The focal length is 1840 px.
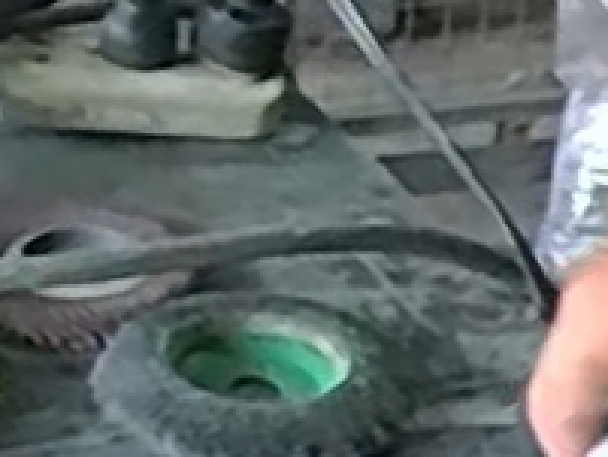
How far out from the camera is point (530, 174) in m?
2.465

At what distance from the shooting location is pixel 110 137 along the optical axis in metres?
0.706

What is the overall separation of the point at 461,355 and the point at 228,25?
188 mm

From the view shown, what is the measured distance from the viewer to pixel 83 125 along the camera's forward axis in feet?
2.327

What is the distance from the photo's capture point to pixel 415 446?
52.9 cm

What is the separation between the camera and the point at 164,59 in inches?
28.40

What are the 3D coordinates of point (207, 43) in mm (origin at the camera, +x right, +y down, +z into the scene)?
(-38, -72, 717)

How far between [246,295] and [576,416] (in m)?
0.269

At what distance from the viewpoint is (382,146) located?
2.328 meters

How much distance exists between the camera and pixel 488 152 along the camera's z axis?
245.8cm

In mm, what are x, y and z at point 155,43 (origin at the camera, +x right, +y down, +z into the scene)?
(-58, -72, 716)

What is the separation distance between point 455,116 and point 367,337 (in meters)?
1.859

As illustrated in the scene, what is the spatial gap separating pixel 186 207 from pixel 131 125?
0.191 ft

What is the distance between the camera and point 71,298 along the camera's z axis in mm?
579

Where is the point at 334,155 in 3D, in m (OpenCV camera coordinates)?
(0.012, -0.029, 0.728)

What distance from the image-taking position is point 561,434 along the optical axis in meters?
0.325

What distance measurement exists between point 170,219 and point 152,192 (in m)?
0.027
